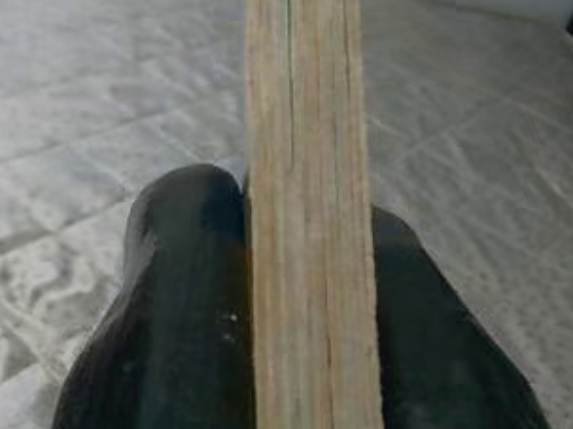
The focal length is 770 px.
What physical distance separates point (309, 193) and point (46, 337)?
0.50m

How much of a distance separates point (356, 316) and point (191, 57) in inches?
35.48

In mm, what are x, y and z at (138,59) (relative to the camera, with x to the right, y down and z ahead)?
(-176, -184, 888)

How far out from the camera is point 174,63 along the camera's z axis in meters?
0.91

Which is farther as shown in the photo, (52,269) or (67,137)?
(67,137)

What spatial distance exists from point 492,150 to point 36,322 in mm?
647

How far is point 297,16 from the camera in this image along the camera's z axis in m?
0.07

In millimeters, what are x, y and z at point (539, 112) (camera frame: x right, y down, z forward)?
(365, -149, 1135)

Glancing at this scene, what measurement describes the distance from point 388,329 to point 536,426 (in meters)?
0.01

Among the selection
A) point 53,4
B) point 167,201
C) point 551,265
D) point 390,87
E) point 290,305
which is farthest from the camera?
point 390,87

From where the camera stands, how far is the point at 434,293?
0.250 feet

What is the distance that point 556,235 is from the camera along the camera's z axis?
86.6cm

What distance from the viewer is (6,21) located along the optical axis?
868 mm

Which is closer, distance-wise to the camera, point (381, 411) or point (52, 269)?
point (381, 411)

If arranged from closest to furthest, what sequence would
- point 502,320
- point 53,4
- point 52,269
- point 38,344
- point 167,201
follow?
point 167,201, point 38,344, point 52,269, point 502,320, point 53,4

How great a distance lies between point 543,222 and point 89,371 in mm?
866

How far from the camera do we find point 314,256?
64 mm

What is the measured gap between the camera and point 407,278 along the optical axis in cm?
7.7

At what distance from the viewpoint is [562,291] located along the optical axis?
780mm

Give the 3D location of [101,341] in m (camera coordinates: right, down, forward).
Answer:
(-0.017, 0.012, 0.070)

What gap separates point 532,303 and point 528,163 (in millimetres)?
289

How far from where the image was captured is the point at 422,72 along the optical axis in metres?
1.12
